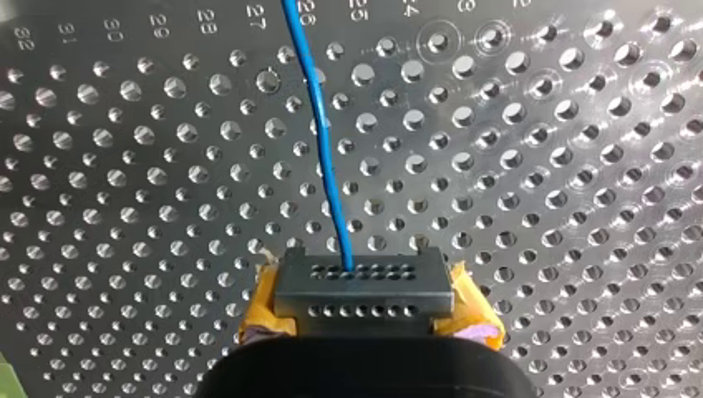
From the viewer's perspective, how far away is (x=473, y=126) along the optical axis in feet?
0.68

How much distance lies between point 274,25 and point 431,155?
0.08 metres

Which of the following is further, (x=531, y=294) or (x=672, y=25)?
(x=531, y=294)

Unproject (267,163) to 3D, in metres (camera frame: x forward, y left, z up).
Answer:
(0.225, 0.039, 0.022)

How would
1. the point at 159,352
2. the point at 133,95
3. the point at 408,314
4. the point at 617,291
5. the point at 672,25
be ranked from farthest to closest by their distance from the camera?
the point at 159,352
the point at 617,291
the point at 133,95
the point at 672,25
the point at 408,314

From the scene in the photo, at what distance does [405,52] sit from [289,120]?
0.184 ft

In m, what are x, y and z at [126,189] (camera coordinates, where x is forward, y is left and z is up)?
(0.239, 0.108, 0.011)

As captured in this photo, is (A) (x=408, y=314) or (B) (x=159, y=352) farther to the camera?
(B) (x=159, y=352)

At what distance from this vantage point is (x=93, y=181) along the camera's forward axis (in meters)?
0.24

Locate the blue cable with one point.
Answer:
(320,125)

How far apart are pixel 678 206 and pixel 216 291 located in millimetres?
223

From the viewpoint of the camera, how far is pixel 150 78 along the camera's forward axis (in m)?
0.21

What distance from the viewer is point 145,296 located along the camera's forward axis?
0.902ft

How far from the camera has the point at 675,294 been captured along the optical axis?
0.24m

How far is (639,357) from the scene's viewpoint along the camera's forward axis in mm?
259

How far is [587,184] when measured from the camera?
216 millimetres

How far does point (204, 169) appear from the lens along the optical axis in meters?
0.23

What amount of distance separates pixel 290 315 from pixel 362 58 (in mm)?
121
